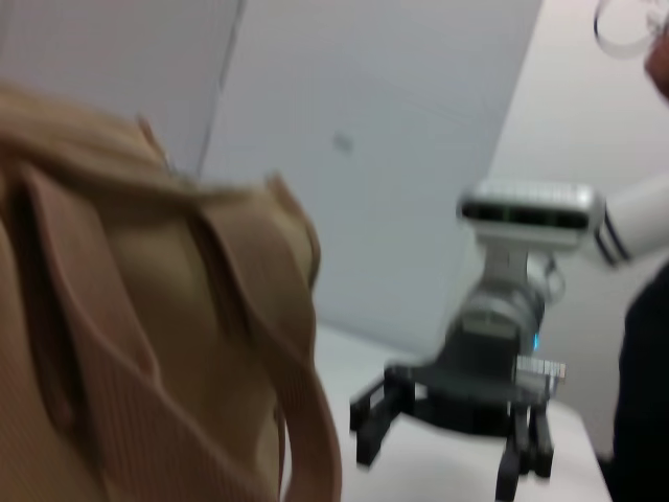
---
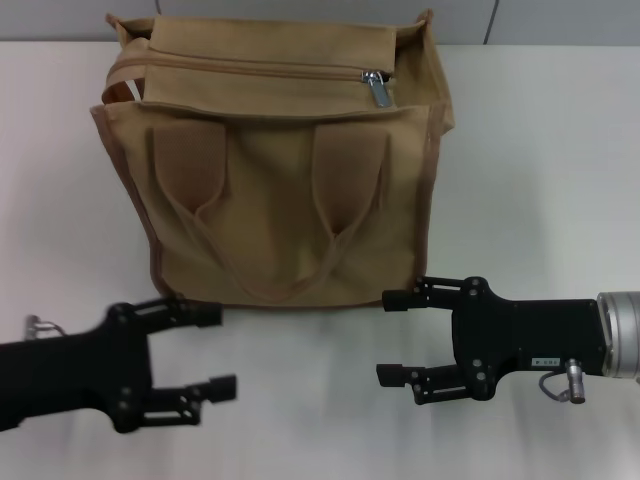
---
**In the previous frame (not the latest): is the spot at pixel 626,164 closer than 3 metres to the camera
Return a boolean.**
True

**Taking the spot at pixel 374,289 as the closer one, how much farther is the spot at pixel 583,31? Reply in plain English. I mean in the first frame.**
How much farther the spot at pixel 583,31 is than the spot at pixel 374,289 from the camera: 0.74 metres.

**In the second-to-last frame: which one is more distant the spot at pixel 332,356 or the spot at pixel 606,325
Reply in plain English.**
From the camera's viewpoint, the farther of the spot at pixel 332,356 and the spot at pixel 606,325 is the spot at pixel 606,325.

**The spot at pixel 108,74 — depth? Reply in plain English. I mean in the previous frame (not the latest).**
The spot at pixel 108,74 sits 0.67 metres from the camera.

